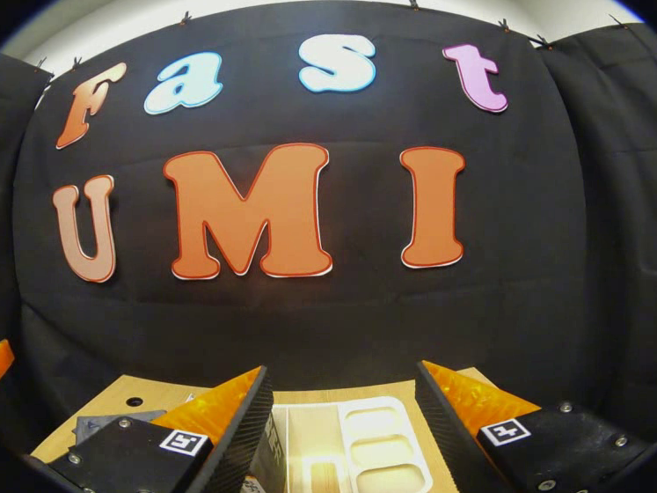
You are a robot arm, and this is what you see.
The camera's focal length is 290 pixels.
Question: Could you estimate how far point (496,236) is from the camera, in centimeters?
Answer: 62.6 cm

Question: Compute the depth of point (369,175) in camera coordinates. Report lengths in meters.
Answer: 0.618 m

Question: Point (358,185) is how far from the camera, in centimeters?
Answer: 61.9 cm

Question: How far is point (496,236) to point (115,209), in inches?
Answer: 40.6 in

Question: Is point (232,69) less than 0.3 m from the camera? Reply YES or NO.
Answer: NO

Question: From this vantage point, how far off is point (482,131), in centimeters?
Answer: 61.6 cm

